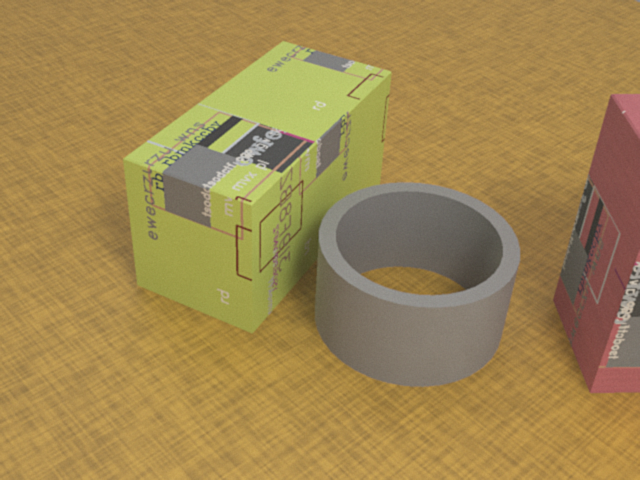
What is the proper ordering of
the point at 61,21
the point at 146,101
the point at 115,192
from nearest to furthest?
the point at 115,192 < the point at 146,101 < the point at 61,21

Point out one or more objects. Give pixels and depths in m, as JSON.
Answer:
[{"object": "box", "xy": [254, 181], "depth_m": 0.377}]

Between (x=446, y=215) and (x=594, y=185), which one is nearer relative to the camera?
(x=594, y=185)

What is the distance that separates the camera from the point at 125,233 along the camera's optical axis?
0.47 metres

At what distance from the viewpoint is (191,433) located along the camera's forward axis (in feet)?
1.20

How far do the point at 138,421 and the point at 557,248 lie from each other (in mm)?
242

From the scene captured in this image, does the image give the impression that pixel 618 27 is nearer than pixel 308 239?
No

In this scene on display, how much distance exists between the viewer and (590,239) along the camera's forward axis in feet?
1.28

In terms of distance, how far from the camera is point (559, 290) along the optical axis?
16.91 inches

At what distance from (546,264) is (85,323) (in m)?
0.24

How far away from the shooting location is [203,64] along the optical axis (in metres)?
0.62

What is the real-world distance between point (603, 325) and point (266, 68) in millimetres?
214

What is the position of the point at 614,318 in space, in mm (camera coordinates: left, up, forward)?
(-123, -33, 364)

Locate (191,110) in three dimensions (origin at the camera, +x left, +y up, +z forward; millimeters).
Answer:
(62, 63, 422)

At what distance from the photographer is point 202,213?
382mm

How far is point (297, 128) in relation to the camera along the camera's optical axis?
41.4 cm

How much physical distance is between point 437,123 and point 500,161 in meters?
0.06

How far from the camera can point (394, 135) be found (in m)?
0.56
